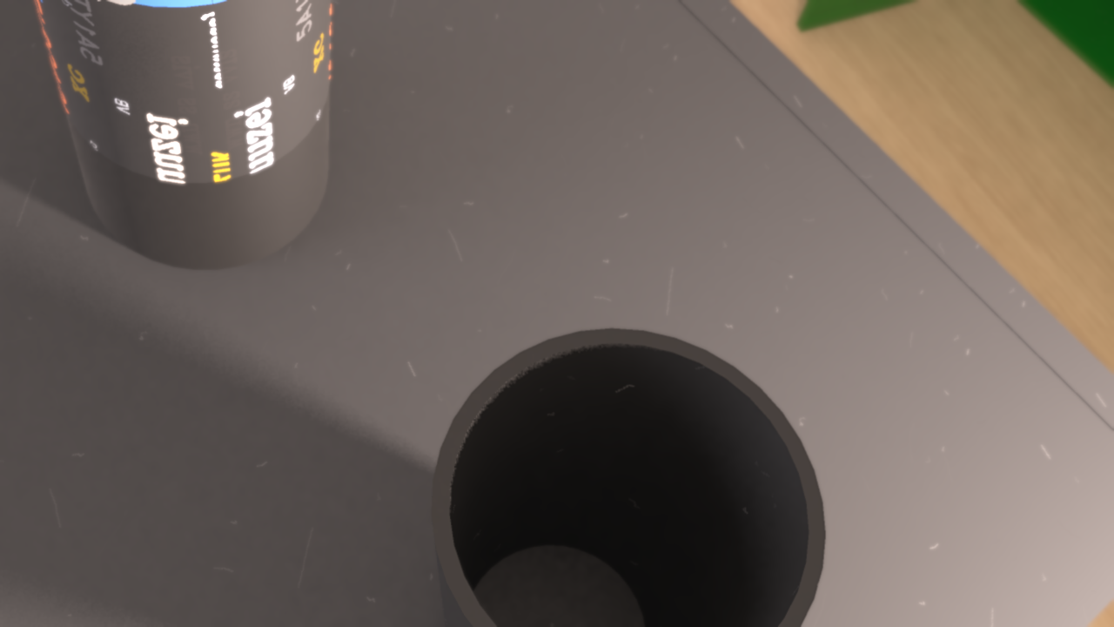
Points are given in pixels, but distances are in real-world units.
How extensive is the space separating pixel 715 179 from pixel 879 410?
0.076m

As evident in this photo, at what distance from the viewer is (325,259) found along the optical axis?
347mm

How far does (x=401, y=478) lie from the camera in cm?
32.4

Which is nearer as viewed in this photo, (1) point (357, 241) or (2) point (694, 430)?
(2) point (694, 430)

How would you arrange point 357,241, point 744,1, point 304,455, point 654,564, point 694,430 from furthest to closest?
point 744,1, point 357,241, point 304,455, point 654,564, point 694,430

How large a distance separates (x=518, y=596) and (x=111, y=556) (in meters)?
0.090

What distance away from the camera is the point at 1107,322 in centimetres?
166.0

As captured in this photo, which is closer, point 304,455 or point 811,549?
point 811,549

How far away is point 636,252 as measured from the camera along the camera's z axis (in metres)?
0.361

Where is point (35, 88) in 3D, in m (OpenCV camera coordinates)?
(-0.133, -0.057, 0.356)

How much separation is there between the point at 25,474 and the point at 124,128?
82mm

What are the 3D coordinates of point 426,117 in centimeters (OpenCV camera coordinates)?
(-3.5, -5.2, 37.0)

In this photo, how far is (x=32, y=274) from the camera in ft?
1.092

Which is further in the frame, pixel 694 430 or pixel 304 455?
pixel 304 455

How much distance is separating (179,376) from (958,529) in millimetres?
190

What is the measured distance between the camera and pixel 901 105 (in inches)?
69.37

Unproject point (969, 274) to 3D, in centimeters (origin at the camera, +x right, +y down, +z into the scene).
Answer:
(11.1, -1.0, 37.4)

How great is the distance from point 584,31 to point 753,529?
181mm

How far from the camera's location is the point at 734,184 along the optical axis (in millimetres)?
376

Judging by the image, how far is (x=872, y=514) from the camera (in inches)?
13.31

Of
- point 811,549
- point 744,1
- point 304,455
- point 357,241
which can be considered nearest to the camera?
point 811,549

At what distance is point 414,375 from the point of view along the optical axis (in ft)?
1.103

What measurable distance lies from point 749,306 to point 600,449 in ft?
0.308
